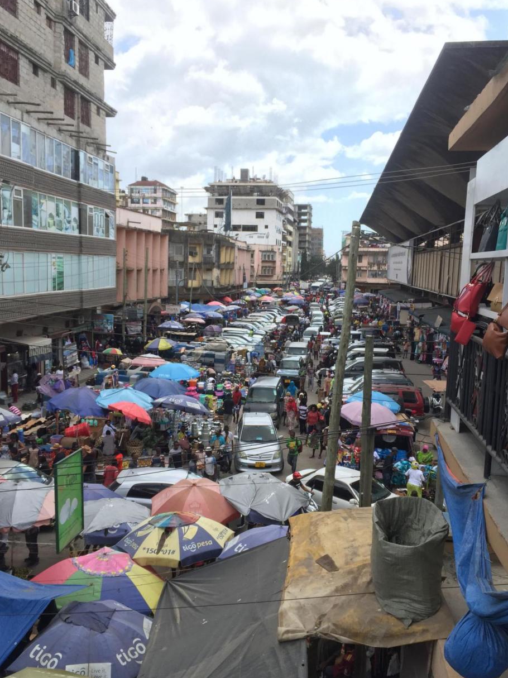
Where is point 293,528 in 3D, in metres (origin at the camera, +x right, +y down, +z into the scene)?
(0.51, 2.44, 7.46)

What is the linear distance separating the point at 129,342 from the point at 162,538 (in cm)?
2308

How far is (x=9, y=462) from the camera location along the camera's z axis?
1162 cm

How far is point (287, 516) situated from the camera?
35.8 ft

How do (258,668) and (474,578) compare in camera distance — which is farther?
(258,668)

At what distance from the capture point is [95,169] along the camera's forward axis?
95.6 ft

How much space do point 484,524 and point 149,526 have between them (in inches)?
244

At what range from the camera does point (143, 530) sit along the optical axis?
31.7ft

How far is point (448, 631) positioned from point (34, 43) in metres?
26.1

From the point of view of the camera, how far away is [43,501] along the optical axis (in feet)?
34.6

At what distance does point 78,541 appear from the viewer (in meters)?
11.9

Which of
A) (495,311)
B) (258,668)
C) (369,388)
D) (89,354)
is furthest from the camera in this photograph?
(89,354)

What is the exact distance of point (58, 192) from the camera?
25.2 m

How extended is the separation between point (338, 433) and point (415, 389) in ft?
35.8

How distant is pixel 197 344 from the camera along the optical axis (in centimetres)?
2785

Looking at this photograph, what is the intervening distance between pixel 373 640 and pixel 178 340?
27.7 meters

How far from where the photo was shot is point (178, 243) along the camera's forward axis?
165ft

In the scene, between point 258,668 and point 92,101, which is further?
point 92,101

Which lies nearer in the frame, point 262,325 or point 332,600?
point 332,600

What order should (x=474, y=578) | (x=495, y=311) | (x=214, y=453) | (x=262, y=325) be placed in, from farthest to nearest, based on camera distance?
(x=262, y=325) > (x=214, y=453) > (x=495, y=311) > (x=474, y=578)

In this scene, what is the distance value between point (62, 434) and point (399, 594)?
13.2 metres

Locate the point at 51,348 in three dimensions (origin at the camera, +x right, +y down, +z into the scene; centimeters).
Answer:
(-857, 39, 2471)

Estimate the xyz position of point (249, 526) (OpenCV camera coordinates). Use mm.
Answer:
(-99, 3928, 12146)
